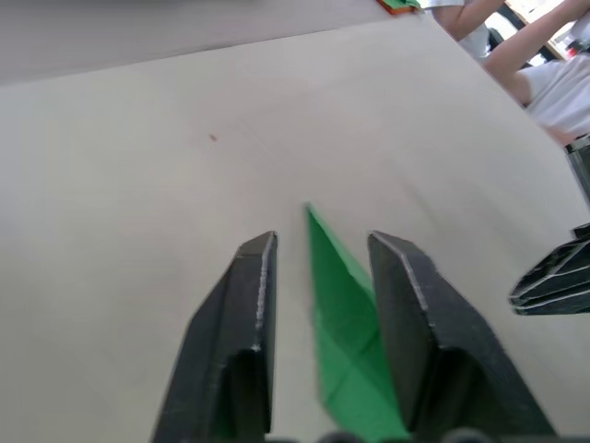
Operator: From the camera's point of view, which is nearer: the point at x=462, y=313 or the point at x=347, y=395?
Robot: That's the point at x=462, y=313.
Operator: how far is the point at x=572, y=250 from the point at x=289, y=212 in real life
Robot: Approximately 0.141 m.
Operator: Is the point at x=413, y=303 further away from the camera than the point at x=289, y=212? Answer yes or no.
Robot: No.
